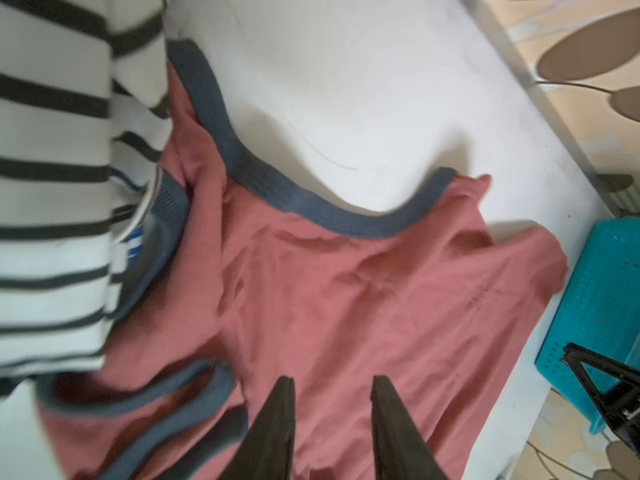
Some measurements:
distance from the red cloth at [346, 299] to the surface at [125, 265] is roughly 16 cm
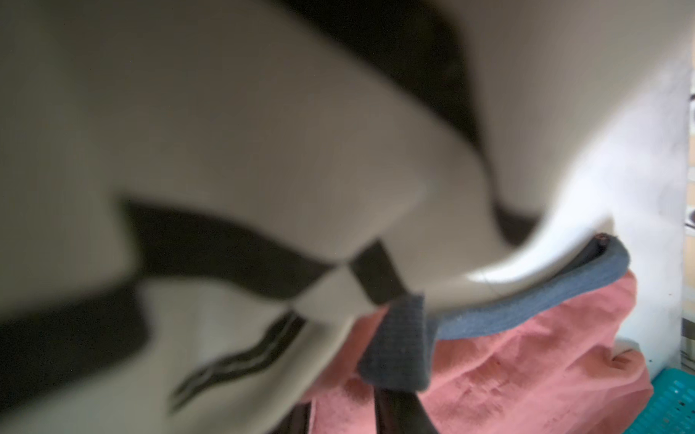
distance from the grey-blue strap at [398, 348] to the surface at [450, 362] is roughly 7 cm
